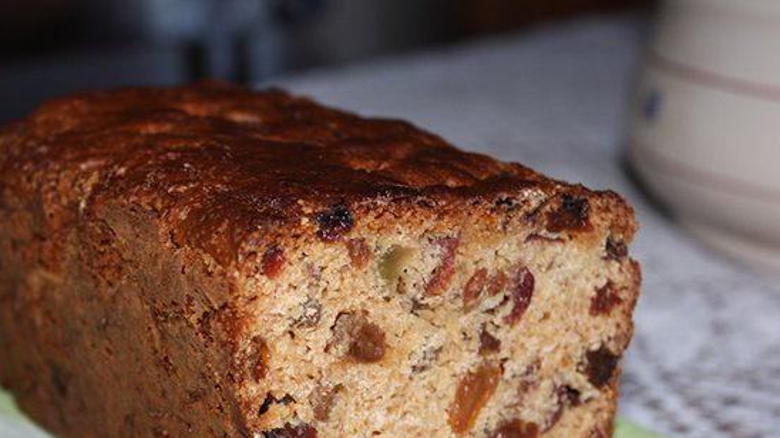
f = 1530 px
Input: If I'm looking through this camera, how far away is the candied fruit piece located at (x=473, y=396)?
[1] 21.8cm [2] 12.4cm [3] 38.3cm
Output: 3
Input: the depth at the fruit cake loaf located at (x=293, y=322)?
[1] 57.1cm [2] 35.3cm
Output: 2
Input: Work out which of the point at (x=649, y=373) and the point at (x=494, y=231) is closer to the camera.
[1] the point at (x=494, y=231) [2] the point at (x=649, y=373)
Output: 1
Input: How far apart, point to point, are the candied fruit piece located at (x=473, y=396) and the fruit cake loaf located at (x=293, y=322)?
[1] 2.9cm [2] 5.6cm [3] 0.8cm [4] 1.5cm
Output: 2
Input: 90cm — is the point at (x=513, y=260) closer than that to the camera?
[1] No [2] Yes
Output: 2
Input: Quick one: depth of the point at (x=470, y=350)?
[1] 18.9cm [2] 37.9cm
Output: 2
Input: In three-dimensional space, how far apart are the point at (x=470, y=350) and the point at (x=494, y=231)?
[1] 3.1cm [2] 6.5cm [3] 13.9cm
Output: 1
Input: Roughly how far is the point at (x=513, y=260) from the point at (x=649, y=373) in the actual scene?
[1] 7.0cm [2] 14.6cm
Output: 2
